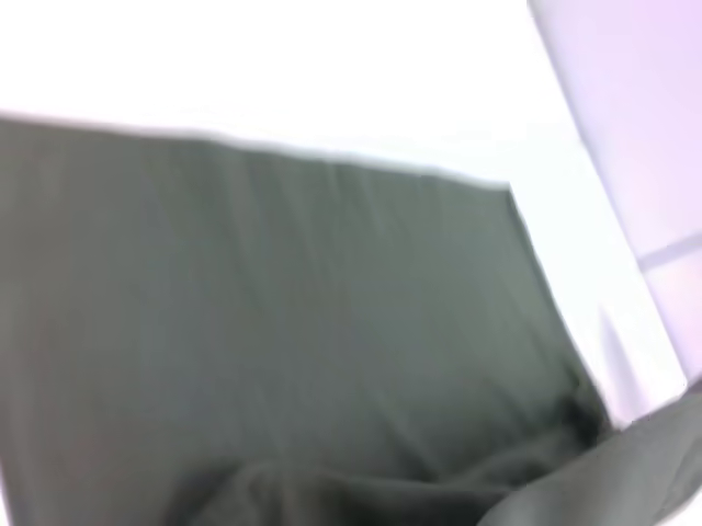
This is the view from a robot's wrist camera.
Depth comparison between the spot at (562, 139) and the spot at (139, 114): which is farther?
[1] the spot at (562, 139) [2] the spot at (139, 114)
1
